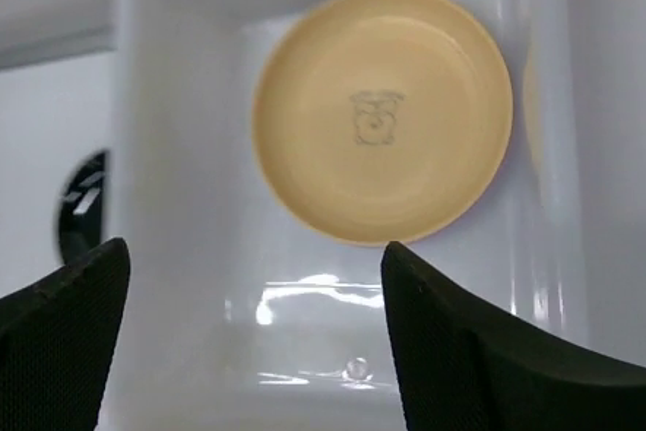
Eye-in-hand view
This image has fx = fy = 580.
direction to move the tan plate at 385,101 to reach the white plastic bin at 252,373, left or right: left
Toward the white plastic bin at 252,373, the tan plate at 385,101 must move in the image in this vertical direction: down.
